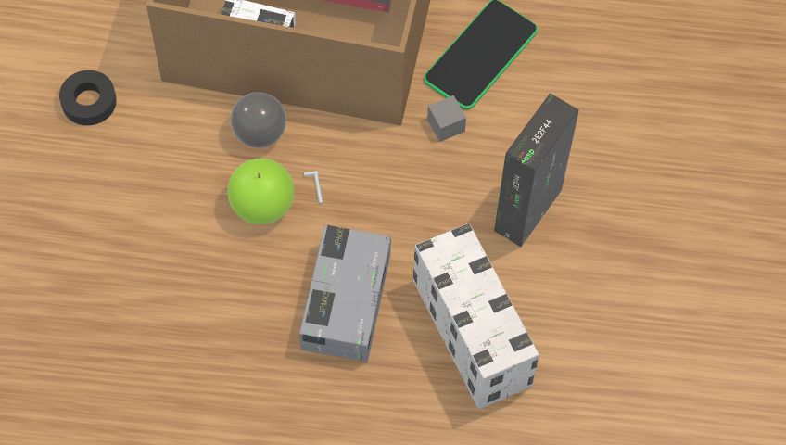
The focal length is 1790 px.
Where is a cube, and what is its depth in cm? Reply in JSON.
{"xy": [446, 118], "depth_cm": 213.8}
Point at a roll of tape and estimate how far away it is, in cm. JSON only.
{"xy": [82, 85], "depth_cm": 217.3}
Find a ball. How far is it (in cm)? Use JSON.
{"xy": [258, 120], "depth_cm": 210.1}
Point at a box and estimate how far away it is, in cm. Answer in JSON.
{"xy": [535, 169], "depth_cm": 192.6}
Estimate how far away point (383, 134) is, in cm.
216.6
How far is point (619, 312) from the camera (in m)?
2.07
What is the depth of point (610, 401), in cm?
202.1
